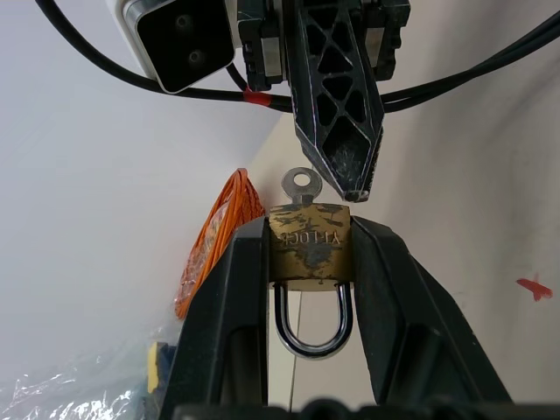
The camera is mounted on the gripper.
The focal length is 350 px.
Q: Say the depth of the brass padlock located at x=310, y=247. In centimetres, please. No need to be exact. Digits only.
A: 9
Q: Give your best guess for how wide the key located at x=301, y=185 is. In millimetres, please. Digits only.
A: 12
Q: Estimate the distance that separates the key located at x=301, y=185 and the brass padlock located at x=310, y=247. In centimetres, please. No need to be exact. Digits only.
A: 2
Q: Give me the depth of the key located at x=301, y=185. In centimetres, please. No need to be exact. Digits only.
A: 11
